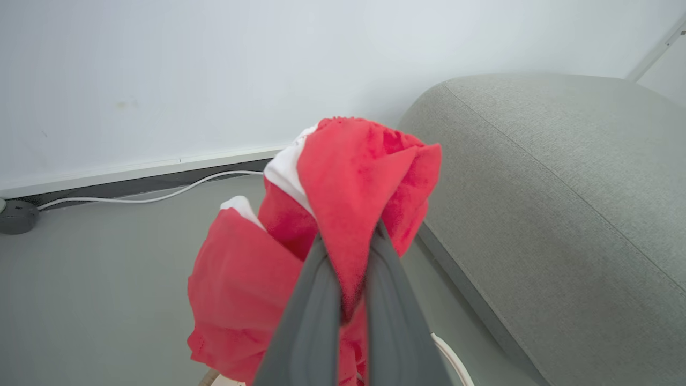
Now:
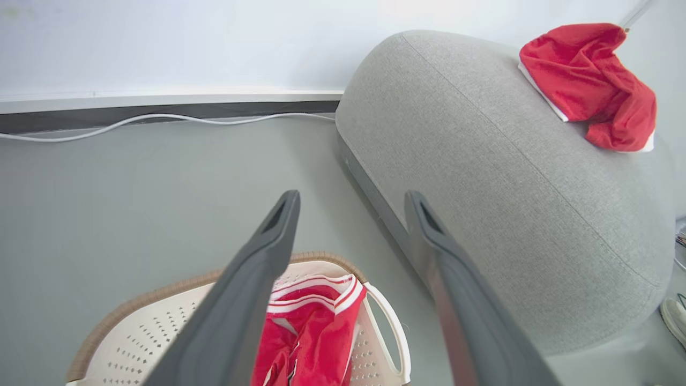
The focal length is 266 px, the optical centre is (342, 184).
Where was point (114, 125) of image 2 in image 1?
[195, 183]
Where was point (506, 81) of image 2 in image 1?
[557, 123]
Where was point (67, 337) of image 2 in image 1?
[166, 380]
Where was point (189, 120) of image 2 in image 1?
[254, 174]
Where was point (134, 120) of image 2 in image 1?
[211, 178]
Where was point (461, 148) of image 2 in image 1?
[517, 194]
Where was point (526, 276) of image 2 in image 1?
[599, 326]
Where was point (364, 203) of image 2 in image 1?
[417, 243]
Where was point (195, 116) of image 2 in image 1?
[258, 170]
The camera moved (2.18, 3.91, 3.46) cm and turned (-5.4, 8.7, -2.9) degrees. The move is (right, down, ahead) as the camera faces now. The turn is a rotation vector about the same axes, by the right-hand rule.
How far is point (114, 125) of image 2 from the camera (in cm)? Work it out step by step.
Same point in image 1: (195, 183)
Lens distortion: too large to triangulate
Estimated depth ≈ 46.4 cm
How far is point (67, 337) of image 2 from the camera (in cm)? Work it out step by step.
Same point in image 1: (166, 380)
Lens distortion: too large to triangulate
Estimated depth ≈ 28.7 cm
